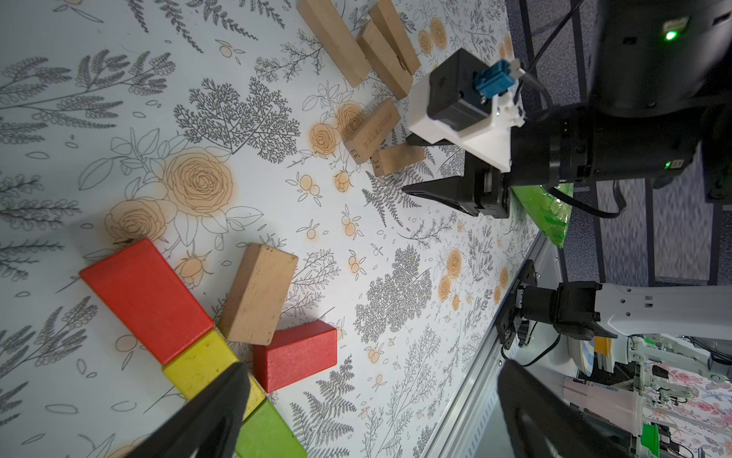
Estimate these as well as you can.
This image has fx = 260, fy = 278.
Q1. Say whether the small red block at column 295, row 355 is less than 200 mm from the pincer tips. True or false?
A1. true

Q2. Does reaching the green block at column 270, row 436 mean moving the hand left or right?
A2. left

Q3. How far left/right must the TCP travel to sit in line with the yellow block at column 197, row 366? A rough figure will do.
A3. 99 mm left

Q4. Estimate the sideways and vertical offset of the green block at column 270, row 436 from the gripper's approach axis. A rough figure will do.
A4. 67 mm left, then 109 mm down

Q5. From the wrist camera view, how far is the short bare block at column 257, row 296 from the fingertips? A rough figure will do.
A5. ~106 mm

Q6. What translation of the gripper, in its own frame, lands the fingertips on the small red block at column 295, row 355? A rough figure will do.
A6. 54 mm left, then 75 mm down, then 66 mm forward

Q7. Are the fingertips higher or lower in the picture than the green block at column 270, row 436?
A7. higher

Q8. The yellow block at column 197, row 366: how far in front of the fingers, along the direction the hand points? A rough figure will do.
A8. ~36 mm

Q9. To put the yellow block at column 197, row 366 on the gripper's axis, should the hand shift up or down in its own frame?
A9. down

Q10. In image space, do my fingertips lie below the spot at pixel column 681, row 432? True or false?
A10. false

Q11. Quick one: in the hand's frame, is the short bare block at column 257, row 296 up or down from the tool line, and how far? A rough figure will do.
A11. 27 mm down

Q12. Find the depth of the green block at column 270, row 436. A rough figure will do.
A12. ~174 mm

